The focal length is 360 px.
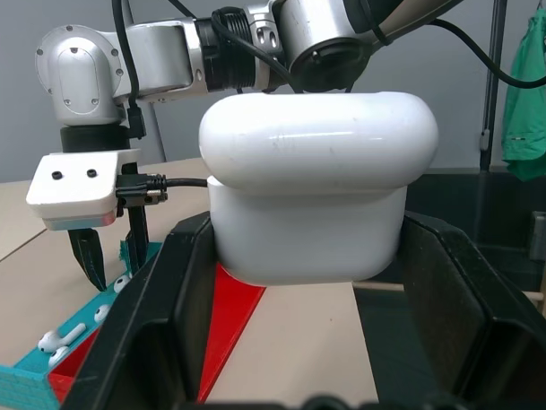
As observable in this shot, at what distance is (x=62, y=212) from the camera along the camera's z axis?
0.216 meters

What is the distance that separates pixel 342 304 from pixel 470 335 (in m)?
0.192

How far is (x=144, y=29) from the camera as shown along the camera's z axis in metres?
0.254

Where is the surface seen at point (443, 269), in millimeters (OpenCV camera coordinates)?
(34, 13, 71)

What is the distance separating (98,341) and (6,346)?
0.260m

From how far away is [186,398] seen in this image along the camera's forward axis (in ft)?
0.228

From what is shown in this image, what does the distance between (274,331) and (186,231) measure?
0.171 meters

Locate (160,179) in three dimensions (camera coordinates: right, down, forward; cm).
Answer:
(-8.1, -1.8, 25.4)

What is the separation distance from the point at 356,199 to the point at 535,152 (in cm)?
93.6

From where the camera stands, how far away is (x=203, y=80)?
0.954 feet

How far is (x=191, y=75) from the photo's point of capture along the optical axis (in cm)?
28.5

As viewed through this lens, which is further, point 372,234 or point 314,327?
point 314,327

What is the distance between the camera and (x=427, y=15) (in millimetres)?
258

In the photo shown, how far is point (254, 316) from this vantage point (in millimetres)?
250

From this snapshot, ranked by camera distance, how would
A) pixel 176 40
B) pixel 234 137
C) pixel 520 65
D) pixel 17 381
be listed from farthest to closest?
pixel 520 65 → pixel 176 40 → pixel 17 381 → pixel 234 137

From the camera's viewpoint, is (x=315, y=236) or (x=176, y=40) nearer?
(x=315, y=236)

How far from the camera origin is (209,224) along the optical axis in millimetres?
89

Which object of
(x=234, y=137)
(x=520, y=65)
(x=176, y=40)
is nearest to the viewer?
(x=234, y=137)

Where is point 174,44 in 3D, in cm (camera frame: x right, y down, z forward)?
(-7.6, -12.4, 26.9)

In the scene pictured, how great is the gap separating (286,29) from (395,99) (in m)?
0.242

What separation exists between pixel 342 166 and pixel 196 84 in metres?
0.250

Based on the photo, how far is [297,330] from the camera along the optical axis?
23.1 centimetres

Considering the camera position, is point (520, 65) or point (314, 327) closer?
point (314, 327)
